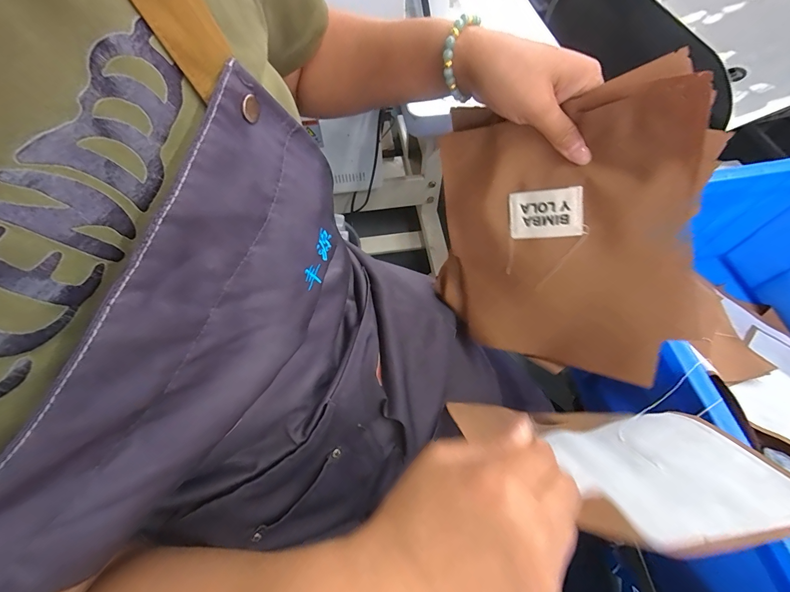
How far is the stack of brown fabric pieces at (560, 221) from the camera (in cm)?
31.1
